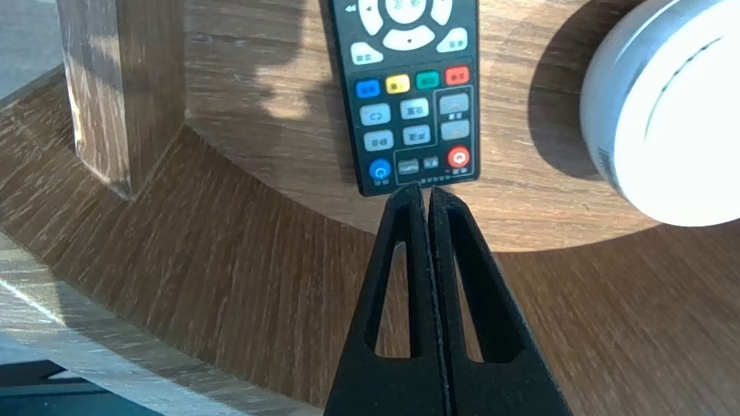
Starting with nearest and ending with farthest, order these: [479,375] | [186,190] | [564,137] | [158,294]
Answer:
[479,375]
[158,294]
[186,190]
[564,137]

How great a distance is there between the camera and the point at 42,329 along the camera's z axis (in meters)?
0.111

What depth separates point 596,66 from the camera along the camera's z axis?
174mm

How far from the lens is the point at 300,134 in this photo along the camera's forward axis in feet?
0.673

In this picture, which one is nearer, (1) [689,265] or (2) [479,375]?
(2) [479,375]

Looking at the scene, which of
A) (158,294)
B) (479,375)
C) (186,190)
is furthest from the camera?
(186,190)

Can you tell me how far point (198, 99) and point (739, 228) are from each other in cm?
23.1

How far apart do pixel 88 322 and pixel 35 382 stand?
18.6 cm

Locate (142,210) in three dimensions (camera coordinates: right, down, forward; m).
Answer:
(-0.064, 0.001, 0.147)

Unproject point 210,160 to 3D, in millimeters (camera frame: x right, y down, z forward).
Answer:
(-60, -18, 197)

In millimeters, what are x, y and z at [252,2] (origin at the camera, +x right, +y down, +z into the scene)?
(-41, -71, 181)

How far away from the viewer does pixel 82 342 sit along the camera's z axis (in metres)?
0.114

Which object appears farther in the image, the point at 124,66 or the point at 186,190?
the point at 186,190

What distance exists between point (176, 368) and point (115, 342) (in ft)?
0.049

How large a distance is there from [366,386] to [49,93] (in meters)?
0.119

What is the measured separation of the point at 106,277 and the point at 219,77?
96mm

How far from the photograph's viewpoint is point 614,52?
0.164m

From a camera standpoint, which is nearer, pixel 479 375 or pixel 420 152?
pixel 479 375

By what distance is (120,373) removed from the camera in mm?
119

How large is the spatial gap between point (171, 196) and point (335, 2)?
7.9 centimetres

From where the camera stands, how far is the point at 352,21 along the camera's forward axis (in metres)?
0.168

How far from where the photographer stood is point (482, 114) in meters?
0.208

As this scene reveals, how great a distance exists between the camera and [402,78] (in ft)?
0.590
